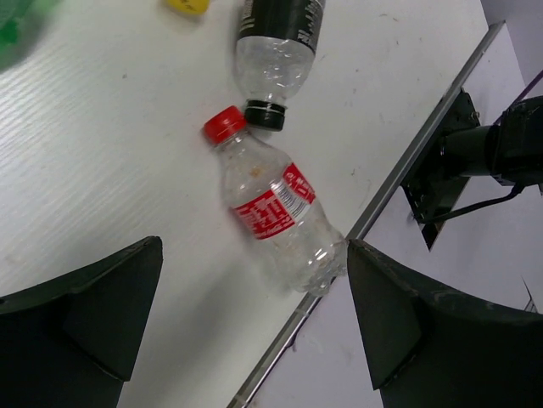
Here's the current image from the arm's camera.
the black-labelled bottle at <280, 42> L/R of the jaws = right
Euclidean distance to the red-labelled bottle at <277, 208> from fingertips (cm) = 8.8
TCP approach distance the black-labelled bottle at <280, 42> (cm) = 15.1
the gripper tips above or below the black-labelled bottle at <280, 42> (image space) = below
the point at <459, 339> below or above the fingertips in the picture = below
